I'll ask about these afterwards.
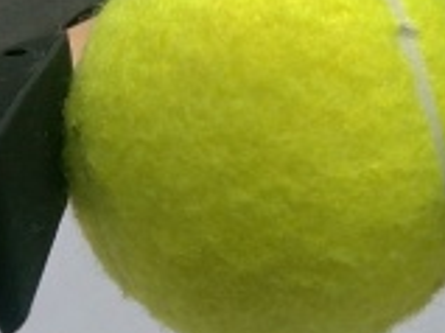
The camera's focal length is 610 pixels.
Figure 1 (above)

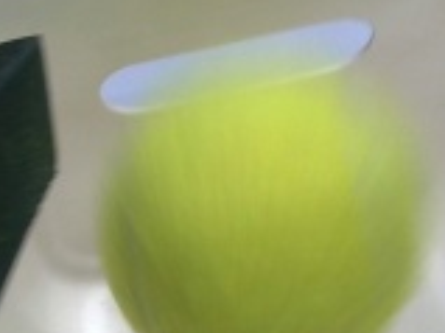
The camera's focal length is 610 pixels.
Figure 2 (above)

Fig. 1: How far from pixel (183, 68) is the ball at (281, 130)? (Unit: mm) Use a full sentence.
Pixel (183, 68) lies at a distance from the ball at (281, 130) of about 12 millimeters.

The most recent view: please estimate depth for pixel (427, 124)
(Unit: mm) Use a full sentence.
The range from the camera to pixel (427, 124) is 218 millimeters.

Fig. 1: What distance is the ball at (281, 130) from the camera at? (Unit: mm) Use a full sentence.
The ball at (281, 130) appears at a camera distance of 61 millimeters.

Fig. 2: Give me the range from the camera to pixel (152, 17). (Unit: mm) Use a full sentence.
Pixel (152, 17) appears at a camera distance of 156 millimeters.

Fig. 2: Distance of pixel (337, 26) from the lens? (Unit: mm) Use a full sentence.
Pixel (337, 26) is at a depth of 178 millimeters.

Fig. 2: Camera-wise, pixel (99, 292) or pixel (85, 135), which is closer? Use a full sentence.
For pixel (99, 292) versus pixel (85, 135), closer to the camera is pixel (85, 135).

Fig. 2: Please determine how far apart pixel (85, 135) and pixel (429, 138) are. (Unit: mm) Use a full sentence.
The Euclidean distance from pixel (85, 135) to pixel (429, 138) measures 125 millimeters.

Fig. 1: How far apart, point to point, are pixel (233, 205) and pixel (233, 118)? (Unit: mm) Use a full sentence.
The segment joining pixel (233, 205) and pixel (233, 118) has a length of 9 millimeters.

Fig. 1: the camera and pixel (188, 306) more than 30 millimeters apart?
Yes.

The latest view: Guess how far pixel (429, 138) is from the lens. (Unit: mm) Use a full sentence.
Pixel (429, 138) is at a depth of 225 millimeters.

